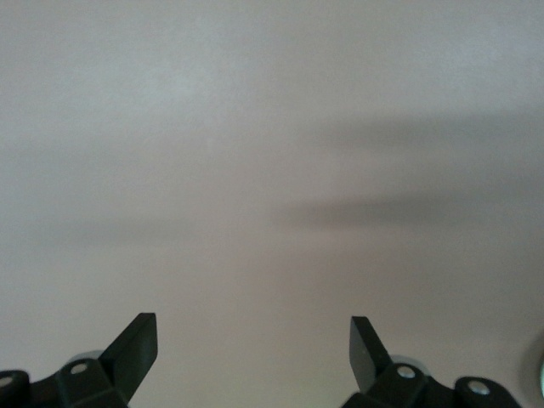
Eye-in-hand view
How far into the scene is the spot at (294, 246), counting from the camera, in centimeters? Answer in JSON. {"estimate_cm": 41.6}
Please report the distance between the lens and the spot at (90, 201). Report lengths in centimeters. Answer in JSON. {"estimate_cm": 40.9}
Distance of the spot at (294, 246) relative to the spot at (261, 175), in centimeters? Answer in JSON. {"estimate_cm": 10.0}
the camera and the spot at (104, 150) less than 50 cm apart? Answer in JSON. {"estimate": true}
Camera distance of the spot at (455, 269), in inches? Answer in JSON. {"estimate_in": 16.4}
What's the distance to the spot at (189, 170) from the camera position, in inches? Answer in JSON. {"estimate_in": 15.4}
